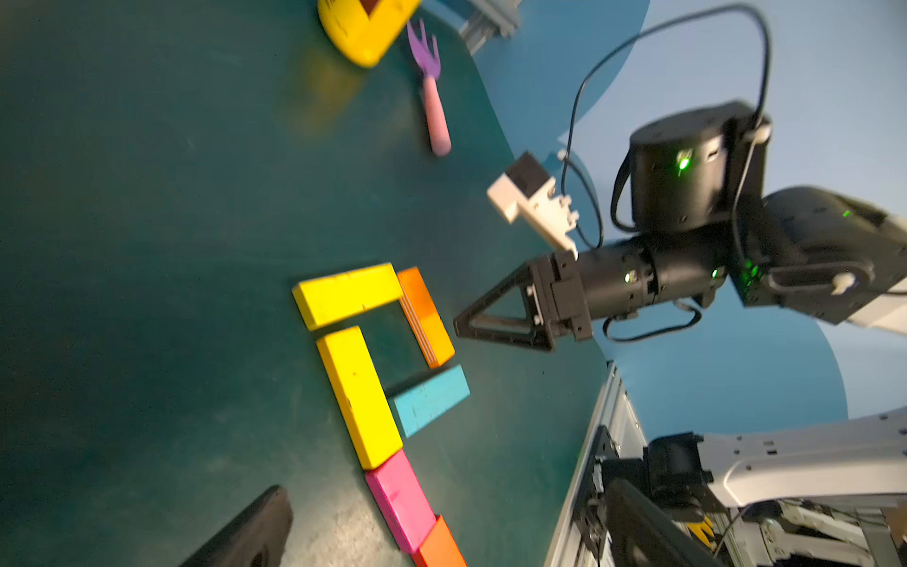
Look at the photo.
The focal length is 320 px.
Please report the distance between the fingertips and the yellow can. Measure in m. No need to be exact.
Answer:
Around 0.36 metres.
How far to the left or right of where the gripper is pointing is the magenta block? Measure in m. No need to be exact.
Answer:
Left 0.04 metres.
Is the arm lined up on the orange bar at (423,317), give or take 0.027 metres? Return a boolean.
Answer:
False
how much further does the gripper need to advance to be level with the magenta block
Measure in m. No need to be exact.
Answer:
Around 0.08 metres.
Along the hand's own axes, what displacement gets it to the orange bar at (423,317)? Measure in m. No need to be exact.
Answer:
Left 0.02 metres, down 0.05 metres, forward 0.18 metres.
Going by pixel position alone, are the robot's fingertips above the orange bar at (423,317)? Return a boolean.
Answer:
False.
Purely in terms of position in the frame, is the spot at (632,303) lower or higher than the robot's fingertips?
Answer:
Higher.
